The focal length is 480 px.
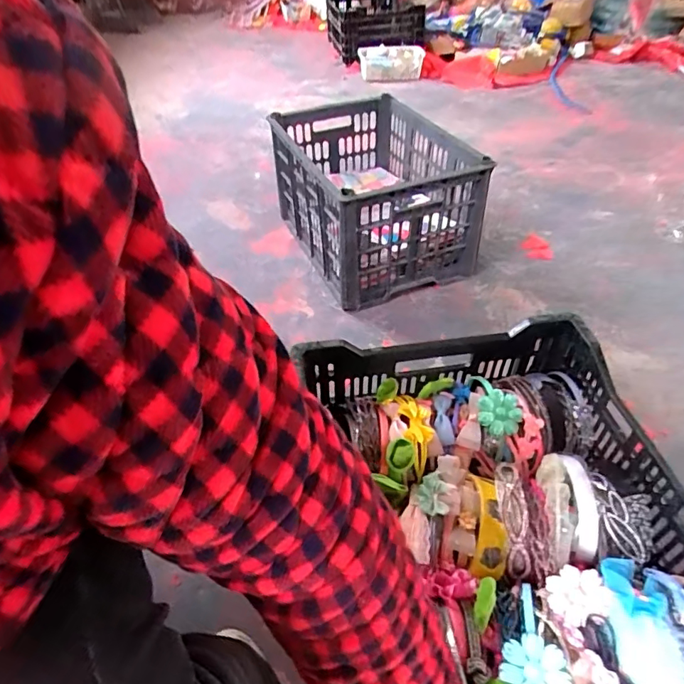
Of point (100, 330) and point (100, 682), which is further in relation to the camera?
point (100, 682)

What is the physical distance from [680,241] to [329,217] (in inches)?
34.59

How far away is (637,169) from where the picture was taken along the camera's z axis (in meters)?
1.498

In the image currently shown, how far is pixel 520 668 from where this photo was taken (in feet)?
1.447

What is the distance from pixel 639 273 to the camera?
1128 mm

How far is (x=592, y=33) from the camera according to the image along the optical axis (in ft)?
7.254

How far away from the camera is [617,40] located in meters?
2.149

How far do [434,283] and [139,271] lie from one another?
99.2cm

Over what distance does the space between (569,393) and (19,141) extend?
688 millimetres

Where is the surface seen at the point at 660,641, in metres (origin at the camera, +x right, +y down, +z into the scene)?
(0.282, 0.266, 0.429)

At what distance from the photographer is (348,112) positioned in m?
1.283

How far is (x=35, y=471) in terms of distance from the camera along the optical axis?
0.154 metres

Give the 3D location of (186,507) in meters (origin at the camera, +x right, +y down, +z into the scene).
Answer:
(-0.062, 0.066, 0.194)

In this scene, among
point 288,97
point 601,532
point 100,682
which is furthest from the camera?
point 288,97

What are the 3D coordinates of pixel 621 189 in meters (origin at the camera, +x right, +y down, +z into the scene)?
(0.802, -0.438, 1.390)

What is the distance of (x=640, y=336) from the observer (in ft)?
3.170

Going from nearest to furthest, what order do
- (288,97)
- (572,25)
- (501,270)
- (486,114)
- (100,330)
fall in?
(100,330) < (501,270) < (486,114) < (572,25) < (288,97)

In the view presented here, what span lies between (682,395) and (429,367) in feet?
1.718

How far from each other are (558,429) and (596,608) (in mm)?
255

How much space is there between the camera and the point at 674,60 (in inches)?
81.69

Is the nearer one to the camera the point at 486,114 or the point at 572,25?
the point at 486,114

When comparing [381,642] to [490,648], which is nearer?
[381,642]

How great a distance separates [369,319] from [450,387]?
0.402 m
